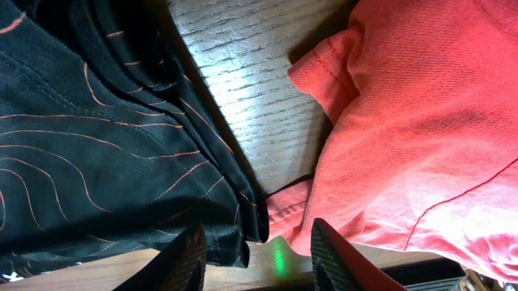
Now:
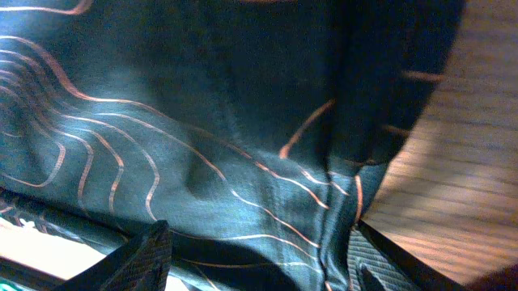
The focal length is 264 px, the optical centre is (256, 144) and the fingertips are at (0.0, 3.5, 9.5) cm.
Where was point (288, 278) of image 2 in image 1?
[215, 202]
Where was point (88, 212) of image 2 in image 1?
[51, 231]
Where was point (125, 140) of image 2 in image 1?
[36, 152]
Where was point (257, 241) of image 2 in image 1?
[178, 187]
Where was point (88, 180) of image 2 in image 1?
[33, 204]
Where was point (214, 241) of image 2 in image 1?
[153, 203]
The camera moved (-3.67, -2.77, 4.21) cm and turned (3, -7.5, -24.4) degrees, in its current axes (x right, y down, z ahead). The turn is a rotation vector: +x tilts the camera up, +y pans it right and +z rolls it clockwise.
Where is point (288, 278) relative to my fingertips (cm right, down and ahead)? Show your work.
In image 1: (215, 202)
Lens distortion: small
Corrected for the turn = (215, 202) rotated by (-3, 7.5, 24.4) degrees = (226, 200)
Parallax in y = 200 − 278 = -78 px
Pixels from centre = 200 − 144 = 56 px
Depth = (focal length × move down − pixels from centre × move ahead) / parallax = (264 × (-2.77) − 56 × 4.21) / (-78) = (-731.28 − 235.76) / (-78) = -967.04 / (-78) = 12.4 cm
Right of the camera = (x − centre x) × depth / focal length = (288 − 256) × 12.4 / 264 = 1.5 cm
Down from the camera = (y − centre y) × depth / focal length = (278 − 144) × 12.4 / 264 = 6.3 cm
Offset = (right, down, depth) − fingertips = (1.5, 6.3, 12.4) − (0.0, 3.5, 9.5) = (1.5, 2.8, 2.9) cm
Between the fingers? no
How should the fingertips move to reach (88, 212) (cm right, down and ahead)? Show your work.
In image 1: (51, 231)
Lens distortion: small
Corrected for the turn = (51, 231) rotated by (-3, 7.5, 24.4) degrees = (81, 159)
Parallax in y = 159 − 212 = -53 px
Pixels from centre = 159 − 144 = 15 px
Depth = (focal length × move down − pixels from centre × move ahead) / parallax = (264 × (-2.77) − 15 × 4.21) / (-53) = (-731.28 − 63.15) / (-53) = -794.43 / (-53) = 15.0 cm
Right of the camera ≈ -9.7 cm
Down from the camera ≈ 4.0 cm
Offset = (right, down, depth) − fingertips = (-9.7, 4.0, 15.0) − (0.0, 3.5, 9.5) = (-9.7, 0.5, 5.5) cm
Between the fingers? no
